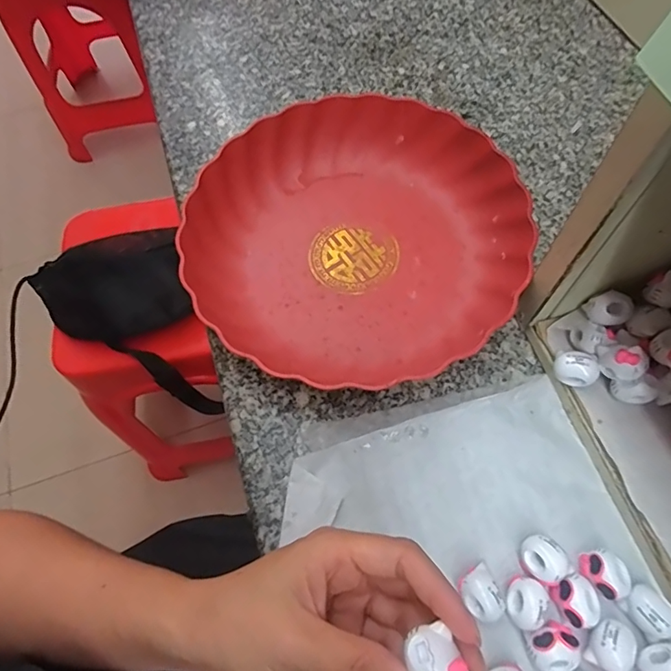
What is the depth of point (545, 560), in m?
0.261
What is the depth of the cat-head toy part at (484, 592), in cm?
26.7
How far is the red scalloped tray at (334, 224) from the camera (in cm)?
35.9
